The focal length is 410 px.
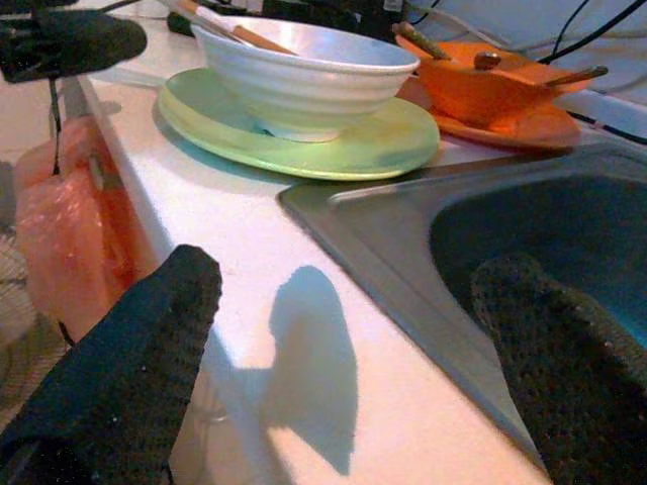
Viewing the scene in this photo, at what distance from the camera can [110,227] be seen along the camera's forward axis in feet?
1.459

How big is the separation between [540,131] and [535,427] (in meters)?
0.388

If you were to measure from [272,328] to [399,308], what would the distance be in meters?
0.054

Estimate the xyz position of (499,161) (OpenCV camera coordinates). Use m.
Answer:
(0.150, -0.062, 0.336)

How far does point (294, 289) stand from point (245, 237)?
4.2 centimetres

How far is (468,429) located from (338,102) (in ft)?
0.620

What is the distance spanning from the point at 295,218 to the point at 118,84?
27.1 cm

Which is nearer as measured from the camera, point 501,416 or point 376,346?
point 501,416

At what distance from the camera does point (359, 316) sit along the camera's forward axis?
16.2 centimetres

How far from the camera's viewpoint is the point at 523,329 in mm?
81

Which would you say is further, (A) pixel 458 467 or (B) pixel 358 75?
(B) pixel 358 75

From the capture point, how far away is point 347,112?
25.8cm

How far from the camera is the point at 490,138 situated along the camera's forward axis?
35.0 centimetres

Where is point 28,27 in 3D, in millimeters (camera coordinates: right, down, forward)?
(-124, -89, 176)

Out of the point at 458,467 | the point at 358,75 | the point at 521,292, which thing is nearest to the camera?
the point at 521,292

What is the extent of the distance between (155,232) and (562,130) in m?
0.389

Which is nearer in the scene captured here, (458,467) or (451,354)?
(458,467)

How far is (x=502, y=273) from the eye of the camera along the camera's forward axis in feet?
0.293

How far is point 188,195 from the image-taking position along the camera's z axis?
0.223 meters

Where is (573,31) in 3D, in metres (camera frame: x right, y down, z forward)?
(0.300, -0.239, 0.475)

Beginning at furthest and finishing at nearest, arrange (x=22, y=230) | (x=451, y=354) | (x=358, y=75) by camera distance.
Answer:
(x=22, y=230) > (x=358, y=75) > (x=451, y=354)

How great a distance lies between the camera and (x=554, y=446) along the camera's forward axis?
0.073 meters

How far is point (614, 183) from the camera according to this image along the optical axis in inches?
14.41
